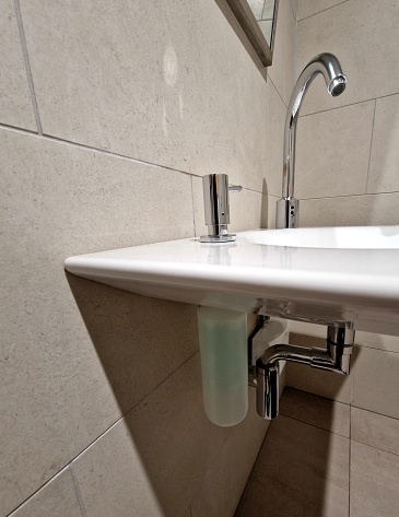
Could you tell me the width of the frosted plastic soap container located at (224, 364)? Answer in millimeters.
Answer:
59 millimeters
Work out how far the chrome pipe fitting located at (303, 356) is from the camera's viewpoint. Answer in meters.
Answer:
0.39 meters
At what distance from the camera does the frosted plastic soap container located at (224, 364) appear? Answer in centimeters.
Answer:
34 centimeters
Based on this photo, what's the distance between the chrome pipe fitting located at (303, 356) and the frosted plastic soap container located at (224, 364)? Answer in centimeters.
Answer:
13 centimeters
